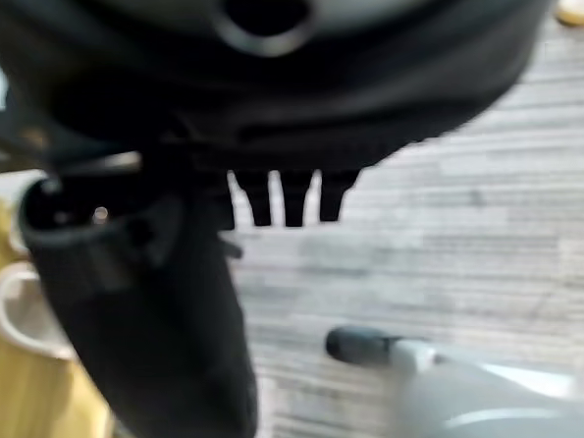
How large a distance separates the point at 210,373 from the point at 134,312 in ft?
0.089

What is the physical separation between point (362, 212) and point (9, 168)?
1.694 ft

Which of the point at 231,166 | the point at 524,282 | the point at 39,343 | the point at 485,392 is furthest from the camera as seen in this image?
the point at 524,282

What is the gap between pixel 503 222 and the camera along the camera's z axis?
51.1 centimetres

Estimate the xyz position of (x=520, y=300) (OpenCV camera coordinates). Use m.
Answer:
(0.367, 0.130, 0.472)

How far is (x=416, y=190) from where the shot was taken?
1.877ft

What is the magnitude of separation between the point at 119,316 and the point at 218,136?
0.043 m

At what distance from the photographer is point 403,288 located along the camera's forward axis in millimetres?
531

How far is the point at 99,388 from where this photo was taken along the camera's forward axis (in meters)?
0.072

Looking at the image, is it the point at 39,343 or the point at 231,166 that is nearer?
the point at 231,166

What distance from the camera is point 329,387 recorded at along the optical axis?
52.1 cm

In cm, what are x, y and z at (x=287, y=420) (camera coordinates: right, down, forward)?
(-0.9, 36.4, 52.7)

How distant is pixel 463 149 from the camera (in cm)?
56.5

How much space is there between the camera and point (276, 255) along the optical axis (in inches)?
24.56

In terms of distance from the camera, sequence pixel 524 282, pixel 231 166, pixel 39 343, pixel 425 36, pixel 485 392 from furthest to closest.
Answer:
pixel 524 282 → pixel 39 343 → pixel 485 392 → pixel 231 166 → pixel 425 36

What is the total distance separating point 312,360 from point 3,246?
0.518 meters

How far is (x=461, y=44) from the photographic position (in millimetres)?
48

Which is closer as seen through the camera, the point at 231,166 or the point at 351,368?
the point at 231,166

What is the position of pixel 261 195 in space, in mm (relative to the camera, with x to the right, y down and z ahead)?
(-11, -8, 105)

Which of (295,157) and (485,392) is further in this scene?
(485,392)

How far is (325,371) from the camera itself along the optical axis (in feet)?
1.738

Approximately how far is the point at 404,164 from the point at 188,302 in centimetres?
59.6

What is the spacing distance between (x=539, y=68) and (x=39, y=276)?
2.546 ft
